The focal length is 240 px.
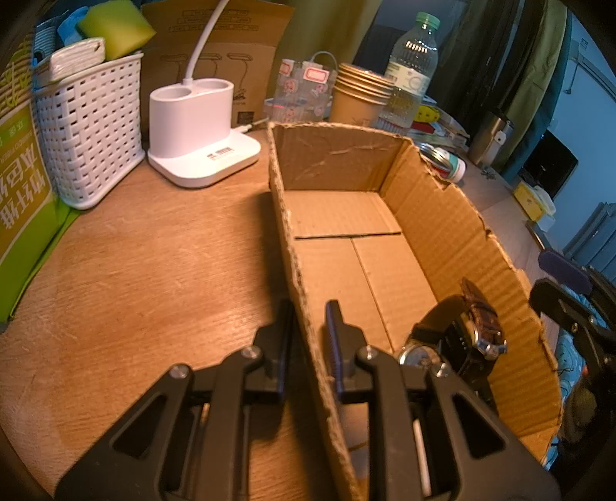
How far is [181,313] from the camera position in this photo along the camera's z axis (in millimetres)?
118

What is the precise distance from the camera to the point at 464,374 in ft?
0.25

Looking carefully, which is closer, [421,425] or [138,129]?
[421,425]

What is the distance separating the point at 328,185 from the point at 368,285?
0.10 m

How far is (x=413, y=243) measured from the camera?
0.19m

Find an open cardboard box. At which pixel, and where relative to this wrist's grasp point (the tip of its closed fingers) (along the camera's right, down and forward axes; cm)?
(454, 216), offset (10.8, -5.9, 1.6)

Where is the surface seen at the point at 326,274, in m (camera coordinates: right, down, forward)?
(0.014, 0.017, 0.159)

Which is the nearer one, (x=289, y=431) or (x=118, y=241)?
(x=289, y=431)

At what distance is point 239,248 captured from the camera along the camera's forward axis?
0.16 metres

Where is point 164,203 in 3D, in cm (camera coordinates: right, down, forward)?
(-11.4, -3.8, 16.4)

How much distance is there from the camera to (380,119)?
28.2 cm

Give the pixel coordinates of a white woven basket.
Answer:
(93, 127)

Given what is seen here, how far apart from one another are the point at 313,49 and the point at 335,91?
0.16 meters

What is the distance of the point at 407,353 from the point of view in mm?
123

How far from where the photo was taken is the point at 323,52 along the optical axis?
305 mm

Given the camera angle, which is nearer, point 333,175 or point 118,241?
point 118,241

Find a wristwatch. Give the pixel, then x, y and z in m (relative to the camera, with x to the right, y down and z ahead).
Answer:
(473, 326), at (0.072, 0.033, 0.080)

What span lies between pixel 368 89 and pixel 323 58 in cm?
18.8

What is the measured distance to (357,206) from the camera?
20.7 centimetres

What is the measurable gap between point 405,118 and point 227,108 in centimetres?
23.6
